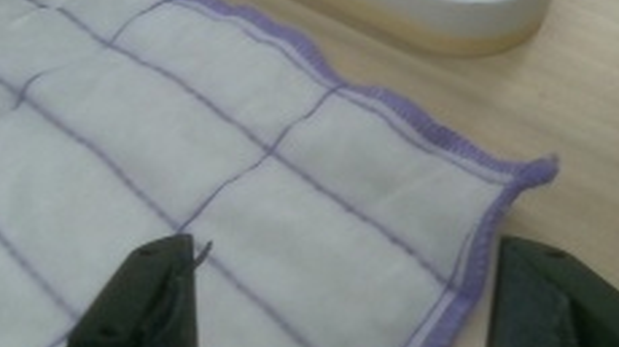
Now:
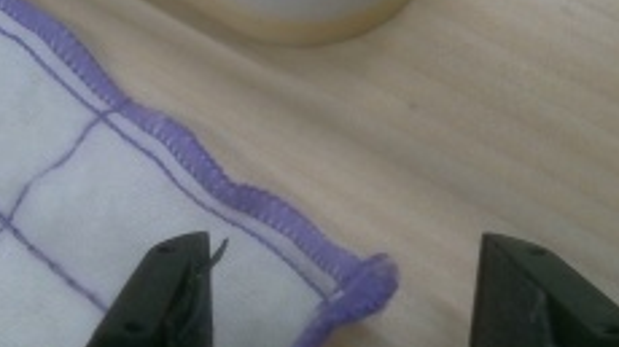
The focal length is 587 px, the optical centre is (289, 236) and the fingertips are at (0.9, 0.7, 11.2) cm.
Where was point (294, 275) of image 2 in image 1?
[479, 181]
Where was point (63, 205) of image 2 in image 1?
[313, 140]
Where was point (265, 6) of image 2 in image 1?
[446, 25]
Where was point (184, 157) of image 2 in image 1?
[401, 110]
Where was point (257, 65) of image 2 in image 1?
[438, 64]
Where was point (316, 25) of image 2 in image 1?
[479, 39]
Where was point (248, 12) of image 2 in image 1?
[433, 30]
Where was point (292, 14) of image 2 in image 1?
[465, 30]
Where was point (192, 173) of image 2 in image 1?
[406, 119]
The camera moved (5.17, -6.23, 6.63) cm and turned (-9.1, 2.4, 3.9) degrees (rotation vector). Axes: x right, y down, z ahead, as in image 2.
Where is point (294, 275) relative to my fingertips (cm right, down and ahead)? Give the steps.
Same point in image 1: (479, 181)
Lens distortion: small
Without the rotation = (479, 181) rotated by (9.1, -2.4, -3.9) degrees = (450, 74)
Shift in y = 74 - 275 = -201 px
Pixels from centre = 74 - 236 = -162 px
Depth = (focal length * move down - pixels from centre * move ahead) / shift = (587 * (-6.23) - (-162) * 6.63) / (-201) = (-3657.01 - (-1074.06)) / (-201) = -2582.95 / (-201) = 12.9 cm
Right of the camera = (x - centre x) * depth / focal length = (294 - 289) * 12.9 / 587 = 0.1 cm
Down from the camera = (y - centre y) * depth / focal length = (275 - 236) * 12.9 / 587 = 0.9 cm
From the fingertips = (right, down, depth) - fingertips = (0.1, 0.9, 12.9) - (0.9, 0.7, 11.2) = (-0.8, 0.2, 1.7) cm
Would the fingertips close on that exact spot? no
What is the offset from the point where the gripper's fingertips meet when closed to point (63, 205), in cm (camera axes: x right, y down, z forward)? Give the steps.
Same point in image 1: (313, 140)
Lens distortion: small
Without the rotation = (313, 140) rotated by (9.1, -2.4, -3.9) degrees = (279, 40)
Shift in x = 279 - 63 = 216 px
Pixels from centre = 279 - 289 = -10 px
Depth = (focal length * move right - pixels from centre * move ahead) / shift = (587 * 5.17 - (-10) * 6.63) / 216 = (3034.79 - (-66.3)) / 216 = 3101.09 / 216 = 14.4 cm
Right of the camera = (x - centre x) * depth / focal length = (63 - 289) * 14.4 / 587 = -5.5 cm
Down from the camera = (y - centre y) * depth / focal length = (205 - 236) * 14.4 / 587 = -0.8 cm
From the fingertips = (right, down, depth) - fingertips = (-5.5, -0.8, 14.4) - (0.9, 0.7, 11.2) = (-6.4, -1.5, 3.2) cm
Would the fingertips close on that exact spot? no
